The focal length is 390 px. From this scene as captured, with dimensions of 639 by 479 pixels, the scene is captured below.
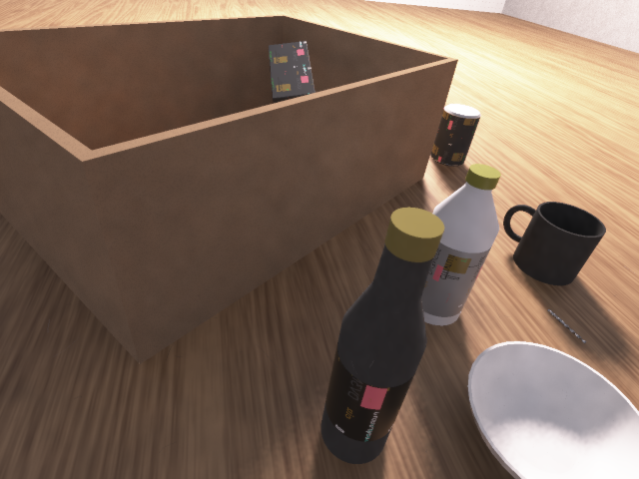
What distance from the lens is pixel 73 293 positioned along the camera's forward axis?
45.1 cm

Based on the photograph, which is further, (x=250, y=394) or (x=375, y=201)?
(x=375, y=201)

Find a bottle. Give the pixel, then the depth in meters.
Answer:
(461, 244), 0.399 meters

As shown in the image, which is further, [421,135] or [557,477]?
[421,135]

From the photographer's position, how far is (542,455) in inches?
13.92

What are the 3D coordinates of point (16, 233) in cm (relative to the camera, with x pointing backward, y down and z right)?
(-52.4, -0.9, -40.4)

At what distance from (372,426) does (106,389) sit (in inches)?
9.73

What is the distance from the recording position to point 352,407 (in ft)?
0.946

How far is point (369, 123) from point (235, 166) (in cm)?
22.9

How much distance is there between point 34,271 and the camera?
18.59 inches

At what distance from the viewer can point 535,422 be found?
37.9 centimetres

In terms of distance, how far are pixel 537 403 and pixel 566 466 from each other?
0.059 meters

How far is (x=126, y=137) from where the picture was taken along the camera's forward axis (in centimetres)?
67.8

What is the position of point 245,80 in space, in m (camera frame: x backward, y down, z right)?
(-0.819, -0.331, -0.155)

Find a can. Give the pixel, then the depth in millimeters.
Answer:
(454, 135), 793 millimeters

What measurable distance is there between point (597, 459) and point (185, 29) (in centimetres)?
79.9

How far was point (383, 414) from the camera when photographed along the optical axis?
289 mm

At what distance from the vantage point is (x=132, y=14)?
5.864 feet

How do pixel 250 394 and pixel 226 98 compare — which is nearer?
pixel 250 394

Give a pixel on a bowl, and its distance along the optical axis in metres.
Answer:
[552,415], 0.387 metres
